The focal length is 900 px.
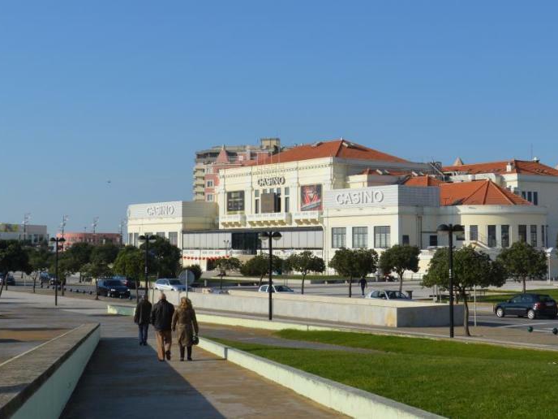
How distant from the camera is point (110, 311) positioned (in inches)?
2043

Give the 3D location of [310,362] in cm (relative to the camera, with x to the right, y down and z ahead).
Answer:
(63, 308, 1825)

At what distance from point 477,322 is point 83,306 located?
28.7m

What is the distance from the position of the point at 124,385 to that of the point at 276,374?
8.91 feet

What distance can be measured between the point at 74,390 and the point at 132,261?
5463 cm

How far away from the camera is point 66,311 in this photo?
182 feet

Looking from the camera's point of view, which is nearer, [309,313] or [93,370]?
[93,370]

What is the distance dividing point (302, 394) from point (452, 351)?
14.1m

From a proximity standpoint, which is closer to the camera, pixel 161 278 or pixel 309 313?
pixel 309 313

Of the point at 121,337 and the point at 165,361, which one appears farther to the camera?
the point at 121,337

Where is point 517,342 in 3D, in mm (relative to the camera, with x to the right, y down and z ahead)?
(8034, 4475, 30517)

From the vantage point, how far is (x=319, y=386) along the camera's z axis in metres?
13.2

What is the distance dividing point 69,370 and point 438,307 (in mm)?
27767

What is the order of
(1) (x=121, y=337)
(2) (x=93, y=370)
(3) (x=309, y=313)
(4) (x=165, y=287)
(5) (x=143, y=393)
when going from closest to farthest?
(5) (x=143, y=393) < (2) (x=93, y=370) < (1) (x=121, y=337) < (3) (x=309, y=313) < (4) (x=165, y=287)

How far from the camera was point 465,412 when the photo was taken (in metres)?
11.1

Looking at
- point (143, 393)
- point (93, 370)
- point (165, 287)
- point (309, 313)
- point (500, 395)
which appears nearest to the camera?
point (500, 395)

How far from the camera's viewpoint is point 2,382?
10.4 m

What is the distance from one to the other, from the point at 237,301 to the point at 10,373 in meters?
40.9

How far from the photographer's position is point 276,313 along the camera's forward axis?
158ft

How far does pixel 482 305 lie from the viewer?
54.1 m

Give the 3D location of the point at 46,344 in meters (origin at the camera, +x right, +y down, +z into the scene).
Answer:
(-4.68, 2.72, 18.21)

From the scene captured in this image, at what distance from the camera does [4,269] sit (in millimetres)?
61659

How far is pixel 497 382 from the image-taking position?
13.6m
